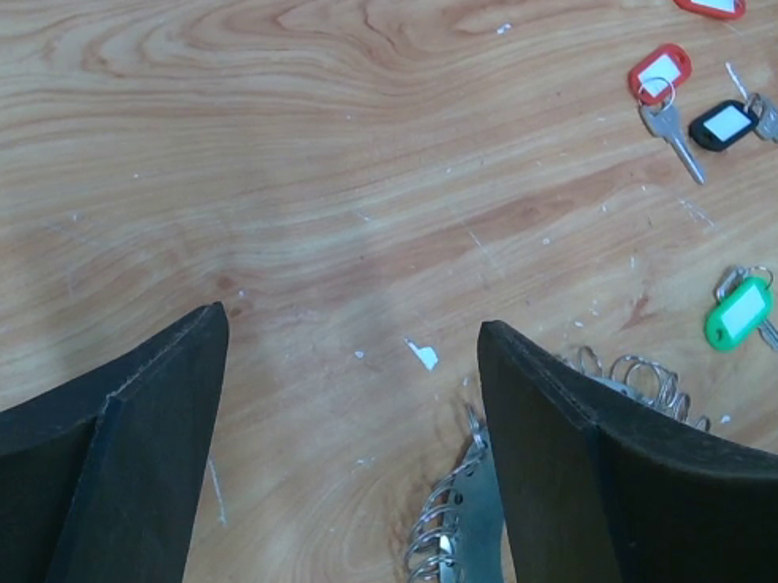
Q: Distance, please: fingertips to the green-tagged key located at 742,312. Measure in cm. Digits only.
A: 25.4
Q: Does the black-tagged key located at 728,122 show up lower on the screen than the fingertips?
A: no
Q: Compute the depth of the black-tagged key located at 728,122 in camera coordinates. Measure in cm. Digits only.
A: 32.9
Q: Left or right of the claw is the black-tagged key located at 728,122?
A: right
